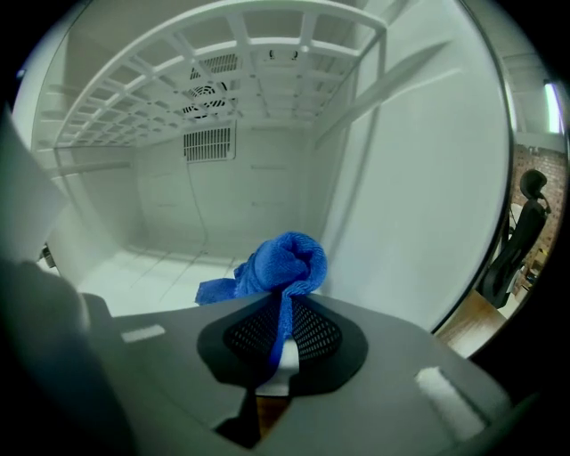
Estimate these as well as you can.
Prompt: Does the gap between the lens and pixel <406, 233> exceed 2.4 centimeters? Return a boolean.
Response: true

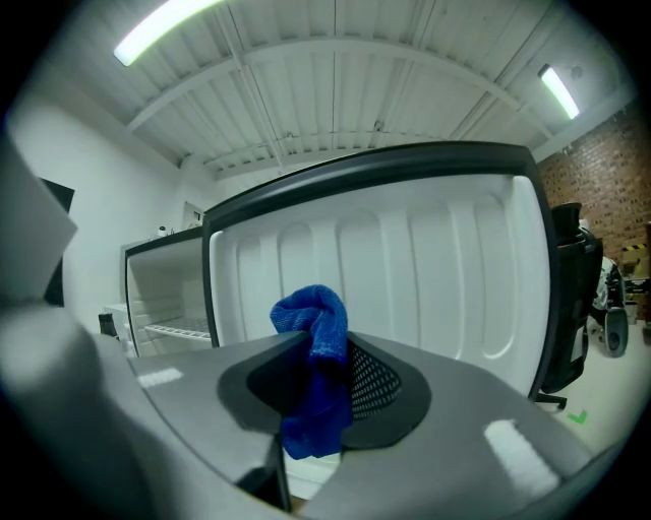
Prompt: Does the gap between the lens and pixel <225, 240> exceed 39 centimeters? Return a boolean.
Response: false

